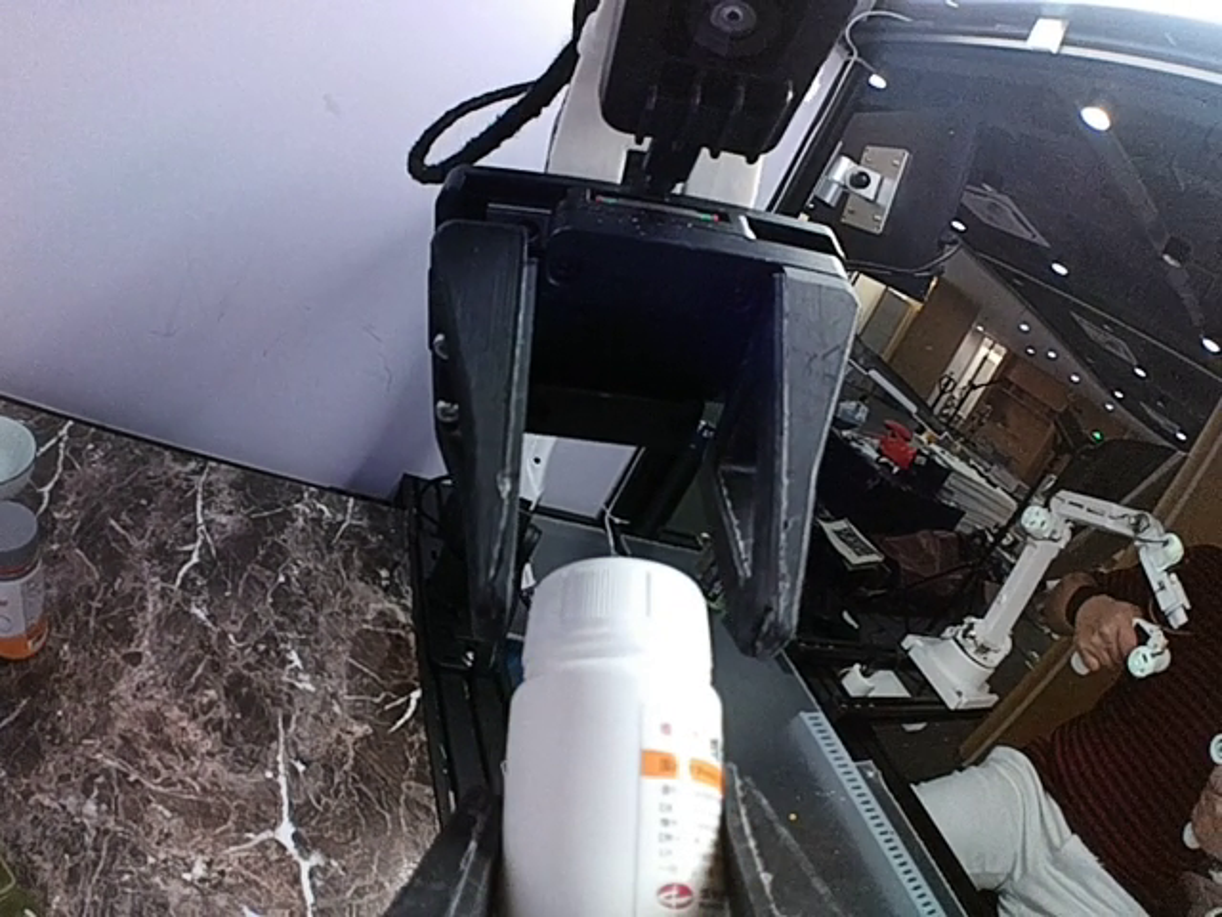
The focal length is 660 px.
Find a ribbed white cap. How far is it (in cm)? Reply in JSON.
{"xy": [608, 606], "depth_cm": 9.4}
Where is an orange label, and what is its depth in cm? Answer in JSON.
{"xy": [655, 763], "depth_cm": 7.6}
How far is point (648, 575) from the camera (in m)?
0.098
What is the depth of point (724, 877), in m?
0.071
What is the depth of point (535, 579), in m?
0.738
